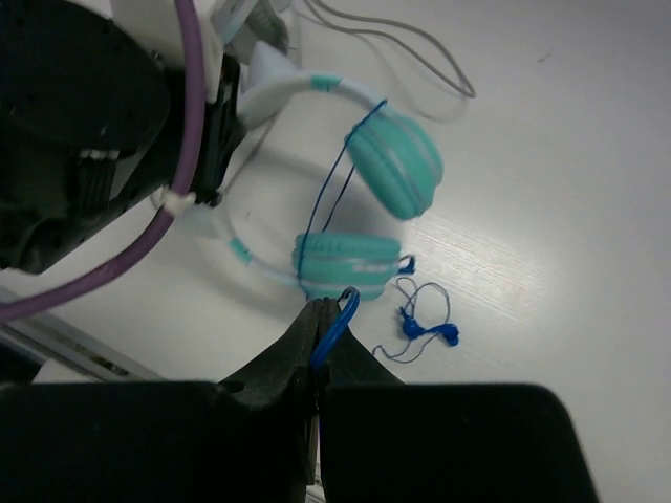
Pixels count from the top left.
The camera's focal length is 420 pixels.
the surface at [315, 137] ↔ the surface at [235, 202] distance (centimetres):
12
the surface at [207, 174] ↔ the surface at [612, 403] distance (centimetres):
43
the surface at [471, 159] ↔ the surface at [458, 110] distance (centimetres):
6
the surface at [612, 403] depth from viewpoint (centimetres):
40
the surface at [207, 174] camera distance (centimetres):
26
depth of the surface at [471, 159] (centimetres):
46
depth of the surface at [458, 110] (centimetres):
47
